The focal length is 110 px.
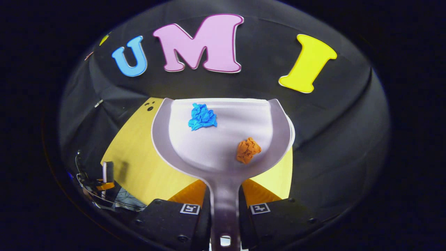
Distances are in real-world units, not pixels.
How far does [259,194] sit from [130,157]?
460 millimetres

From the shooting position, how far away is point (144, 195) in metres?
0.236

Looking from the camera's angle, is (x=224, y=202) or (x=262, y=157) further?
(x=262, y=157)

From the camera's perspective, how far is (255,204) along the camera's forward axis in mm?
63

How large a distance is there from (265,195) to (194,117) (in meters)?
0.152

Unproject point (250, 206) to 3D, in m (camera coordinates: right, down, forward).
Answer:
(0.020, 0.065, 0.062)

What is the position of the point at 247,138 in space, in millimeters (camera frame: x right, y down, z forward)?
(35, 16, 158)

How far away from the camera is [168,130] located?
0.161m

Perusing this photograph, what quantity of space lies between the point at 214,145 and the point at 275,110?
113 mm

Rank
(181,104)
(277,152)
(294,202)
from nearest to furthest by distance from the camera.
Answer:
(294,202) → (277,152) → (181,104)

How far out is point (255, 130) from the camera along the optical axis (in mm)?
162

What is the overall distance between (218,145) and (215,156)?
0.019m

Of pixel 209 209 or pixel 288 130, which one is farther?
pixel 288 130

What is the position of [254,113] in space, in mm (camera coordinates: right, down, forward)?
(50, -27, 170)

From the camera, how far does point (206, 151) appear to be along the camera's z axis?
15.2 centimetres

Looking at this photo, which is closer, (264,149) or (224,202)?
(224,202)

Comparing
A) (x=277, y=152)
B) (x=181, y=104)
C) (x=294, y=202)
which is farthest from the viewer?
(x=181, y=104)

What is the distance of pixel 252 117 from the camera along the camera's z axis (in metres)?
0.169

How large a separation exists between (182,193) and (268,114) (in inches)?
6.71

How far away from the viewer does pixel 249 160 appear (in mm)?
147

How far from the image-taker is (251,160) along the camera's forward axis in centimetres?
14.7

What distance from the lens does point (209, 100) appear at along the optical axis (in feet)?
0.584

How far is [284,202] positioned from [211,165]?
0.106 meters
